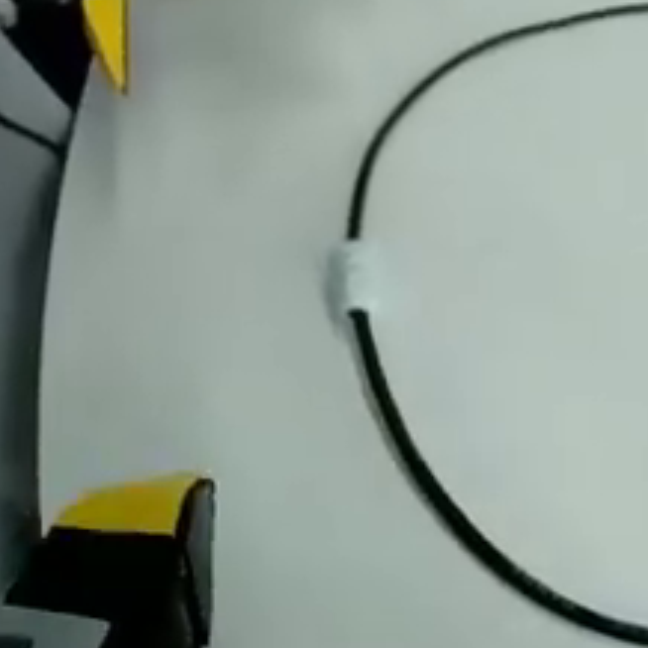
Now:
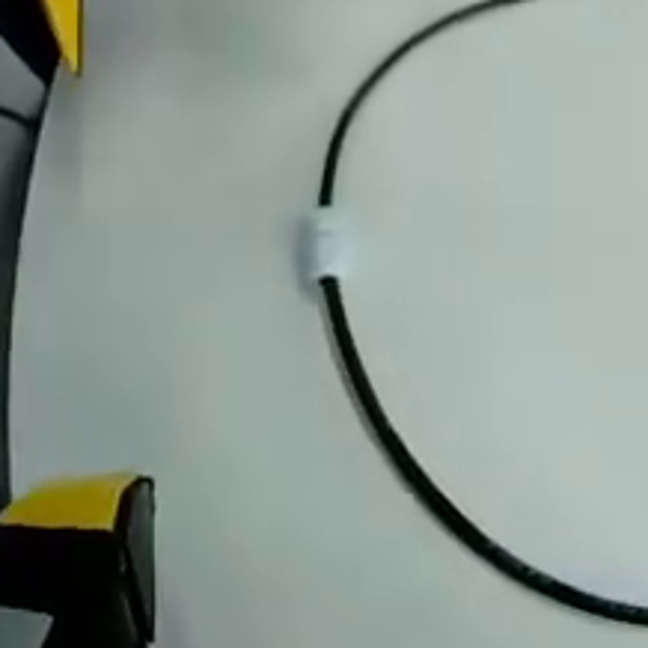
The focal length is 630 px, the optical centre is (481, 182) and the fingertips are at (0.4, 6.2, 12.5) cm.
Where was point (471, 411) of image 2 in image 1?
[496, 441]
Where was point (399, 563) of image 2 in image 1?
[422, 585]
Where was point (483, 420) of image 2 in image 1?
[507, 450]
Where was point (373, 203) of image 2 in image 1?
[401, 234]
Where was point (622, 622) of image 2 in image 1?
[642, 645]
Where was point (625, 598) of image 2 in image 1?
[644, 622]
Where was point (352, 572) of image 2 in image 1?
[379, 594]
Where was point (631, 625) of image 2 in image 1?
out of view
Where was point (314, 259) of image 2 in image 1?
[344, 292]
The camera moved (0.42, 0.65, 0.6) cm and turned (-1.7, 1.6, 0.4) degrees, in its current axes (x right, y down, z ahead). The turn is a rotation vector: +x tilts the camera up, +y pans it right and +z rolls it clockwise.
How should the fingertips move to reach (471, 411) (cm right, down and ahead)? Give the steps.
Match in image 1: (496, 441)
Lens distortion: too large to triangulate
Depth: about 21.2 cm
Right of the camera: about -0.4 cm
Down from the camera: about 8.1 cm
Offset = (right, down, depth) - fingertips = (-0.4, 8.1, 21.2) - (0.4, 6.2, 12.5) = (-0.8, 1.9, 8.7) cm
If I closed now, would that point be between the fingertips? no
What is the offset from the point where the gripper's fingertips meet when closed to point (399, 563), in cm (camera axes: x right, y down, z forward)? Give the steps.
Match in image 1: (422, 585)
Lens distortion: too large to triangulate
Depth: about 17.0 cm
Right of the camera: about -2.6 cm
Down from the camera: about 11.9 cm
Offset = (right, down, depth) - fingertips = (-2.6, 11.9, 17.0) - (0.4, 6.2, 12.5) = (-3.0, 5.7, 4.5) cm
If I closed now, would that point be between the fingertips? no
